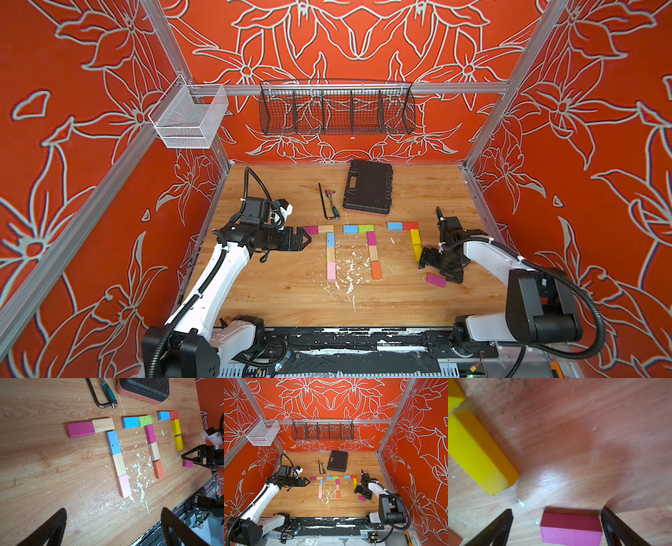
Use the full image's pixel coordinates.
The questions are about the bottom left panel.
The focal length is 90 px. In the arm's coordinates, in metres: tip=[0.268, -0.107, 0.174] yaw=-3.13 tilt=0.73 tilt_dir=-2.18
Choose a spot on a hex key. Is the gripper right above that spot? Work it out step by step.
Hex key: pixel (94, 395)
Where the gripper would land: (84, 487)
Gap right in the image ≈ 0.016 m
Gap up in the image ≈ 0.226 m
Image right, in the arm's axes = (cos(yaw), sin(yaw)) = (cos(-3.13), sin(-3.13)) = (-1.000, -0.012)
Image up, in the arm's axes = (-sin(yaw), cos(yaw)) = (0.012, -1.000)
Move = gap right × image right + gap up × image up = 0.016 × (-1.000, -0.012) + 0.226 × (0.012, -1.000) = (-0.013, -0.226) m
Goal = tip + move = (0.268, -0.107) + (-0.013, -0.226) = (0.255, -0.333) m
Length of the move = √((-0.013)² + (-0.226)²) = 0.226 m
Lined up (within 0.02 m)? 0.226 ≥ 0.02, so no
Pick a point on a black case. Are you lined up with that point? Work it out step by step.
Black case: pixel (142, 388)
Where the gripper would land: (84, 487)
Gap right in the image ≈ 0.144 m
Gap up in the image ≈ 0.261 m
Image right, in the arm's axes = (cos(yaw), sin(yaw)) = (cos(-3.13), sin(-3.13)) = (-1.000, -0.012)
Image up, in the arm's axes = (-sin(yaw), cos(yaw)) = (0.012, -1.000)
Move = gap right × image right + gap up × image up = 0.144 × (-1.000, -0.012) + 0.261 × (0.012, -1.000) = (-0.141, -0.263) m
Goal = tip + move = (0.268, -0.107) + (-0.141, -0.263) = (0.127, -0.370) m
Length of the move = √((-0.141)² + (-0.263)²) = 0.298 m
Lined up (within 0.02 m)? 0.298 ≥ 0.02, so no
